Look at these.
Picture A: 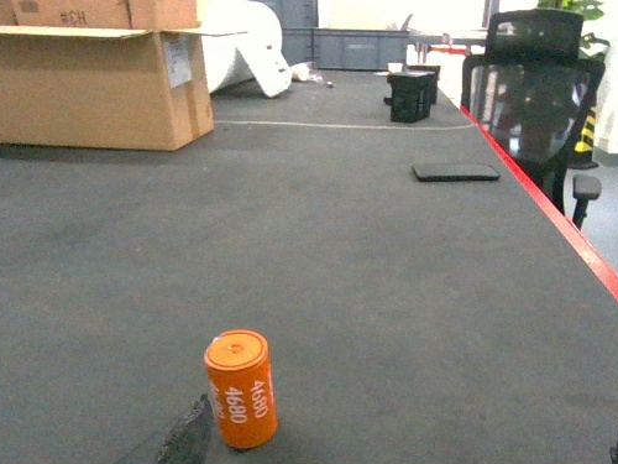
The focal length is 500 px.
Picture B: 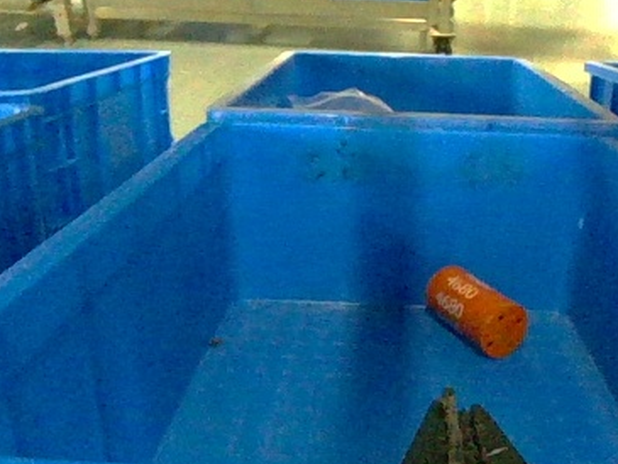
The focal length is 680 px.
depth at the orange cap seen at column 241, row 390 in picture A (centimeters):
34.3
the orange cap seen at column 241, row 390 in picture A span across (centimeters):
4.3
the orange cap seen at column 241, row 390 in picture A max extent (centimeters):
9.1
